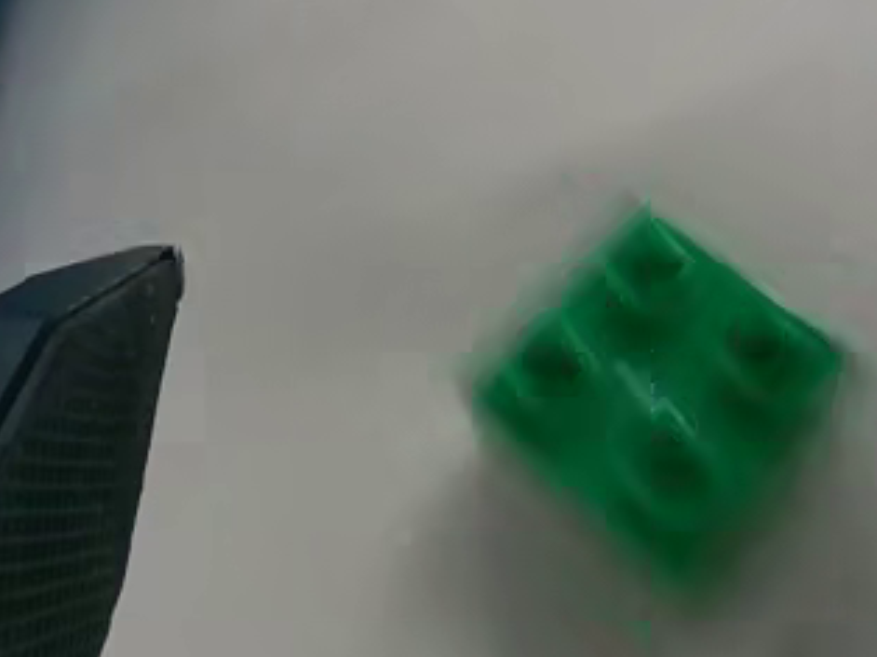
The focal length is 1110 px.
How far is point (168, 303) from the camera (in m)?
0.101
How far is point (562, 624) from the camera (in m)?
0.126
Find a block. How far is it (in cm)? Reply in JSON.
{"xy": [654, 395], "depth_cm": 12.1}
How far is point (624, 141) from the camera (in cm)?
15.8
